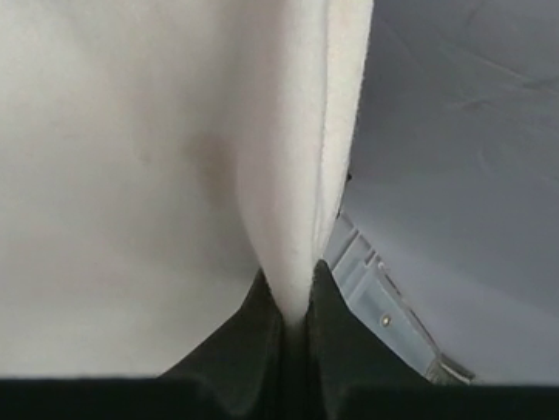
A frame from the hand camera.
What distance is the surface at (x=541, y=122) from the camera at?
~19.0 centimetres
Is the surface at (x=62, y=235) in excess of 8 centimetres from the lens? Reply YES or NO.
YES
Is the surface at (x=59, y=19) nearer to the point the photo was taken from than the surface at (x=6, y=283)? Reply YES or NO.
YES
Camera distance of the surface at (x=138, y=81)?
~15.8 centimetres
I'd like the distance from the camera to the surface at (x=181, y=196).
~16.8 centimetres
